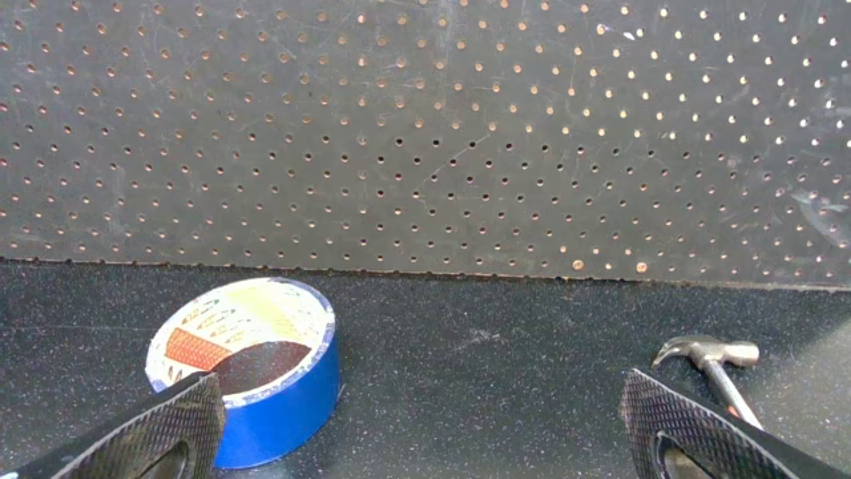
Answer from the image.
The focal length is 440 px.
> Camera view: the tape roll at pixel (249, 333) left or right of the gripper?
left
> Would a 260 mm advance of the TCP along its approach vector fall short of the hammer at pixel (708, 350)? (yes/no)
no
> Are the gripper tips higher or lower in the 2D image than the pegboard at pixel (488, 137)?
lower
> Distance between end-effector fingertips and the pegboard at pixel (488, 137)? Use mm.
232 mm
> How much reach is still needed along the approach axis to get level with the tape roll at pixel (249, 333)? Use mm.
136 mm
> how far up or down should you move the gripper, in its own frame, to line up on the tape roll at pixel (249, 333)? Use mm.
down: 103 mm
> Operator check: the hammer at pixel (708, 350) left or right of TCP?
right
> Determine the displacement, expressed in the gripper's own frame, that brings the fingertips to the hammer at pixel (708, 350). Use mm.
right: 176 mm / down: 114 mm / forward: 137 mm
